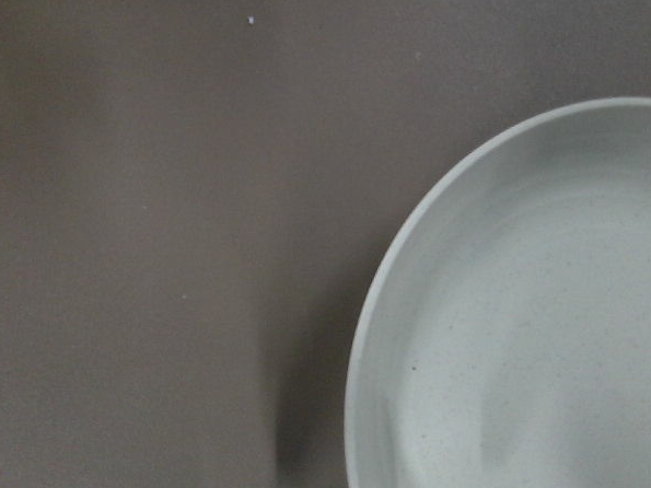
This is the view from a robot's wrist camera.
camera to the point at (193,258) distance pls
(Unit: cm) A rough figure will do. ~17 cm.
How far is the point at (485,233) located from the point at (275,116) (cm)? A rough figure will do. ~8 cm.
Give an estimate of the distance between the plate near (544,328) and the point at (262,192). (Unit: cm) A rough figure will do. ~11 cm.
